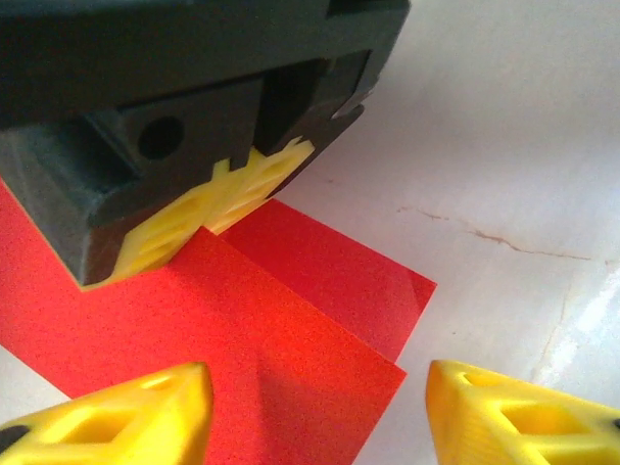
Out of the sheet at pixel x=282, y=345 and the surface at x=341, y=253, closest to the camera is the sheet at pixel x=282, y=345.
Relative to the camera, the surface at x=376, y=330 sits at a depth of 12 cm.
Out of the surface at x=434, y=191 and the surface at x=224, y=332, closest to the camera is the surface at x=224, y=332.
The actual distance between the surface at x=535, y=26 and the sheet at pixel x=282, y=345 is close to 12 cm.
